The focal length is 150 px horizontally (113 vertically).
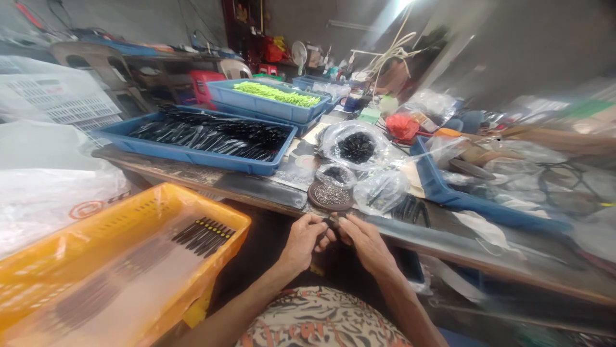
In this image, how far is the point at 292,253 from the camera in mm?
214

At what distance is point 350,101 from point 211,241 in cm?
123.4

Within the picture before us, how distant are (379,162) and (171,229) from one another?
0.83m

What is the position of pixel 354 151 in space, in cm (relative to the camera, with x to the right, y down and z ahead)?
(16.6, -9.9, 49.8)

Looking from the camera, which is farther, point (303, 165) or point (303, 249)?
point (303, 165)

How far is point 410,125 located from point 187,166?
1053mm

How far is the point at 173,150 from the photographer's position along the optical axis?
35.5cm

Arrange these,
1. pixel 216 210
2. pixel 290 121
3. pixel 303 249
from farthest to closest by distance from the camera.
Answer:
pixel 290 121 → pixel 216 210 → pixel 303 249

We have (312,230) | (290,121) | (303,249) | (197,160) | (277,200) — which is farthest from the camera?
(290,121)

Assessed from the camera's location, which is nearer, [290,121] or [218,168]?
[218,168]

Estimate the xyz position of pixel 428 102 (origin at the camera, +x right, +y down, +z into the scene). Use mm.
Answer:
(672, -513, 820)

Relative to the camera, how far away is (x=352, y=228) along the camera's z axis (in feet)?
0.80

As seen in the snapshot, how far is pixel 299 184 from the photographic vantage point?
405 millimetres

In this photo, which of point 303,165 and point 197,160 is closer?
point 197,160

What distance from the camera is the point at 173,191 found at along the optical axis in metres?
0.51

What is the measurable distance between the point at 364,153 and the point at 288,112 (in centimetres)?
32.6

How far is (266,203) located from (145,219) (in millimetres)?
475

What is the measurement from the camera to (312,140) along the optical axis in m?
0.62

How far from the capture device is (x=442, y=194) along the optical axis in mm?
383

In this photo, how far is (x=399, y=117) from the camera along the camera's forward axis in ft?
2.85

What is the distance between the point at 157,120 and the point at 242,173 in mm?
335

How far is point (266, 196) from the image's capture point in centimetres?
34.4

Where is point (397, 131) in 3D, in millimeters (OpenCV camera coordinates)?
(527, -313, 850)
